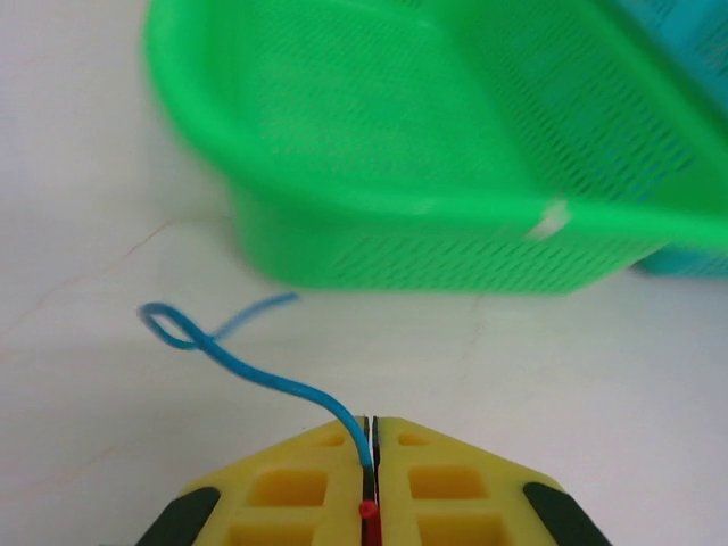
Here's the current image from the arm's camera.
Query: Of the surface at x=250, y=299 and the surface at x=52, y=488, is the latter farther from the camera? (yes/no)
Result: No
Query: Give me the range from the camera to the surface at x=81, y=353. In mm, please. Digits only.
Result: 162
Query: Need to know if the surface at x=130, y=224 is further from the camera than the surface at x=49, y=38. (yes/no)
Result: No
